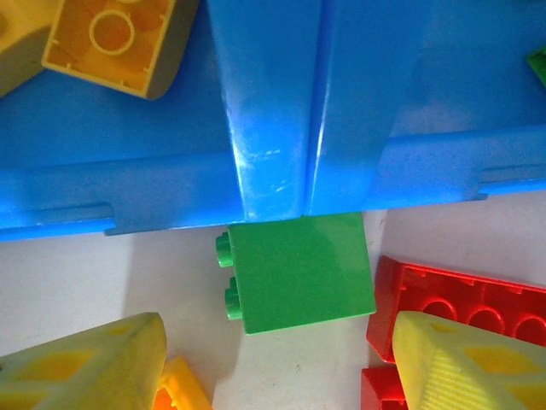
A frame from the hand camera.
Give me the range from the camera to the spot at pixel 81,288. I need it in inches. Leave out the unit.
4.8
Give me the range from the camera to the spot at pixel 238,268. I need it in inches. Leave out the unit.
3.7
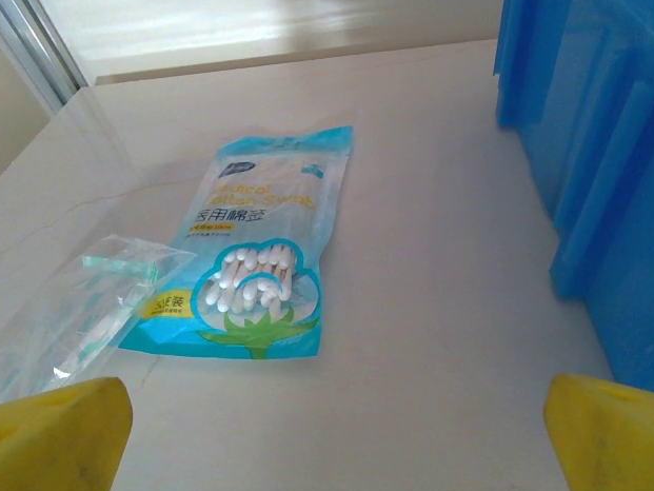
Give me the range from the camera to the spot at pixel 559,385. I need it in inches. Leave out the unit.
3.5
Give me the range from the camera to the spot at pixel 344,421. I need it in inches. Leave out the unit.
6.2
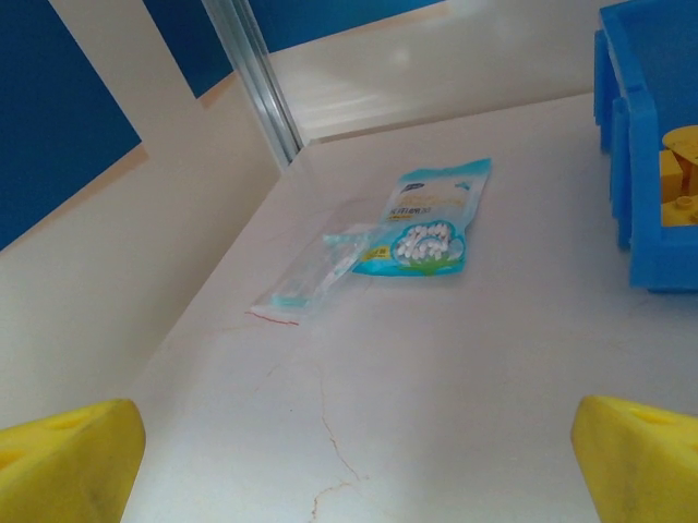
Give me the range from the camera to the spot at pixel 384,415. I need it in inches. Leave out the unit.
10.0
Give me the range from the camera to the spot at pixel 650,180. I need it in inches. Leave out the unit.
8.4
